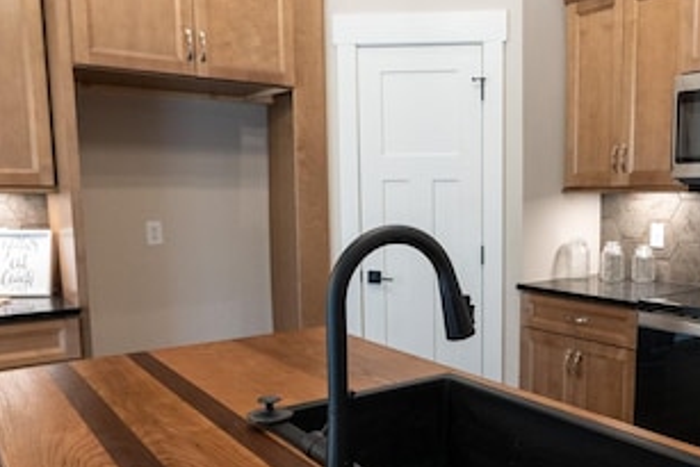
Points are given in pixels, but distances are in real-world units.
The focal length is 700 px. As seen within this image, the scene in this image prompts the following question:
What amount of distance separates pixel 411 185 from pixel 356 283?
567mm

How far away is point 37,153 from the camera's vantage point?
10.4 ft

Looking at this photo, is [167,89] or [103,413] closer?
[103,413]

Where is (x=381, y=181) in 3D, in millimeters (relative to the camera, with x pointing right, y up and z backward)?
(171, 246, -3417)

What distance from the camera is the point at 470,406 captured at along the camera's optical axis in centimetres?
146

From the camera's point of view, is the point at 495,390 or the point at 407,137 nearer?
the point at 495,390

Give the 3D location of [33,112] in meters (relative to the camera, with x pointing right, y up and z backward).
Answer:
(-1.24, 0.48, -3.14)

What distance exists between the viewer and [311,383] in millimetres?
1635

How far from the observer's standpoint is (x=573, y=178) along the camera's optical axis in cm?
330

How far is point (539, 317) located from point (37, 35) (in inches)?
95.1

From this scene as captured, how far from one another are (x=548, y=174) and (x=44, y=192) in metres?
2.25

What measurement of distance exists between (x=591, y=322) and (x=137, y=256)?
2233 millimetres

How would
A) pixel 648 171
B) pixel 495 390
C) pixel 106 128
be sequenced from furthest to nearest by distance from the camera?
1. pixel 106 128
2. pixel 648 171
3. pixel 495 390

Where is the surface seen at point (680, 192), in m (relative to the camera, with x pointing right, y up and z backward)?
(1.54, 0.19, -3.08)

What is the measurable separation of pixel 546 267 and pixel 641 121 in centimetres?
82

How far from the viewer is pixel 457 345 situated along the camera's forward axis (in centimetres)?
338

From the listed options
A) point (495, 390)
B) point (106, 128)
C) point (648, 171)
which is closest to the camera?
point (495, 390)

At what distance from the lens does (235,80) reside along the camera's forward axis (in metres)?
3.28

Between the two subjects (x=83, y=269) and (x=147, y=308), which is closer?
(x=83, y=269)

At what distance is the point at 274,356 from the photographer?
1.90 m

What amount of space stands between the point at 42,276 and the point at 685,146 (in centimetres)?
278

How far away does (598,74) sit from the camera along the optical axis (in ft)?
10.5

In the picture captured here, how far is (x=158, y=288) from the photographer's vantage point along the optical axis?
3.77m
